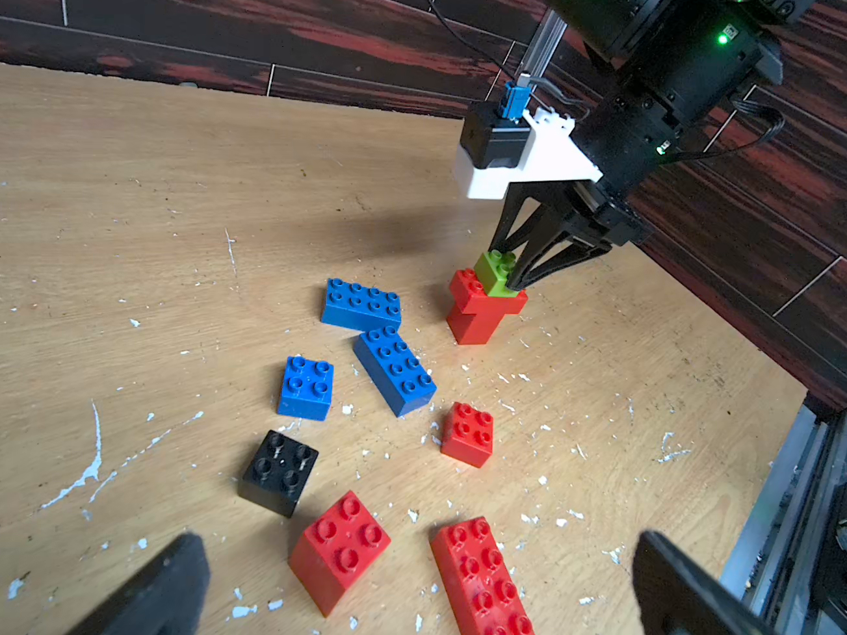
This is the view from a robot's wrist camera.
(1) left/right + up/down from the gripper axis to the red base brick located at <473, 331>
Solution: Right: 6.1 cm, down: 10.5 cm.
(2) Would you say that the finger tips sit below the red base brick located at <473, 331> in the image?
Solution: Yes.
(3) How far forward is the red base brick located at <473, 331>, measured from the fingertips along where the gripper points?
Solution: Around 26.7 cm.
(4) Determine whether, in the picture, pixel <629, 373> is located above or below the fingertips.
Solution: Above.
